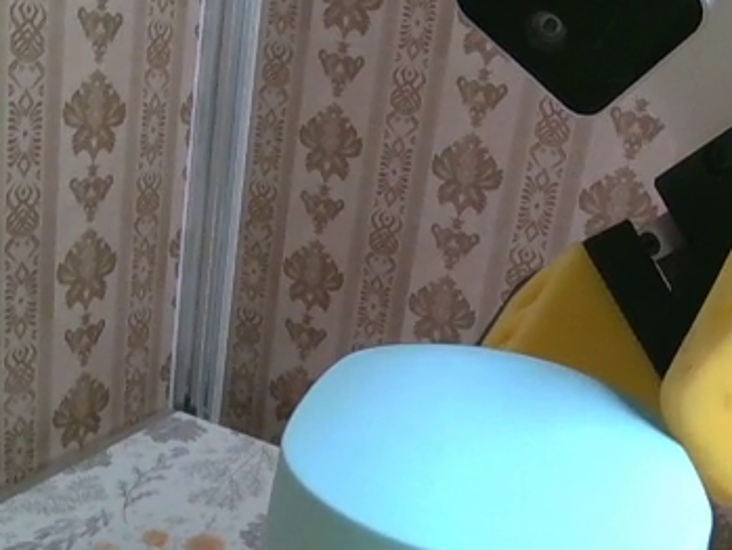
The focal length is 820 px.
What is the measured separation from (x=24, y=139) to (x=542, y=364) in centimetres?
64.2

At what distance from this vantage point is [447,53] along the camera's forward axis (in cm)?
73.2

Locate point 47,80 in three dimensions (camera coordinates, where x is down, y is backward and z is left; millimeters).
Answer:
(-148, -661, 242)

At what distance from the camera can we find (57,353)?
0.742 metres

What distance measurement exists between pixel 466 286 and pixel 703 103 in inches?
23.60

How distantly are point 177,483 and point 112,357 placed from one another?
0.499 ft

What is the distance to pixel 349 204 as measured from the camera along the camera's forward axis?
80.3 cm

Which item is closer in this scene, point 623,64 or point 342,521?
point 342,521

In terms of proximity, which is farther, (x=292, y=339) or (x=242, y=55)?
(x=292, y=339)

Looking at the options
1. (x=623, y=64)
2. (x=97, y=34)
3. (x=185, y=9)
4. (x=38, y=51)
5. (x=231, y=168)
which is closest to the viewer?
(x=623, y=64)

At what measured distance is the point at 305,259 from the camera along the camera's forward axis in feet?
2.744

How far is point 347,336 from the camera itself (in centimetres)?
83.1

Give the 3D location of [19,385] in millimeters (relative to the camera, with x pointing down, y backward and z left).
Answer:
(92, -712, 286)

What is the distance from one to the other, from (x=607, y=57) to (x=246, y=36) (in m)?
0.690

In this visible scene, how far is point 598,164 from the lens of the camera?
688 millimetres

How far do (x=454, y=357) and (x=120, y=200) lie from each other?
71.7cm

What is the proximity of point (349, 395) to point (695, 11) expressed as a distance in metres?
0.108

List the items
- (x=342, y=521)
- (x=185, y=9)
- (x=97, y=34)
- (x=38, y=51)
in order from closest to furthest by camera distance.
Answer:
(x=342, y=521), (x=38, y=51), (x=97, y=34), (x=185, y=9)

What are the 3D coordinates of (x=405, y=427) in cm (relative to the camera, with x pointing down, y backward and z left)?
(1.4, -7.3, -0.4)

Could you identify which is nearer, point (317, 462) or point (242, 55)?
point (317, 462)

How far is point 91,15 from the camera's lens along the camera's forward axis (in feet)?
2.247

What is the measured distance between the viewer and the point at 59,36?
2.177 ft

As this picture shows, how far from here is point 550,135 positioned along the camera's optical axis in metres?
0.703
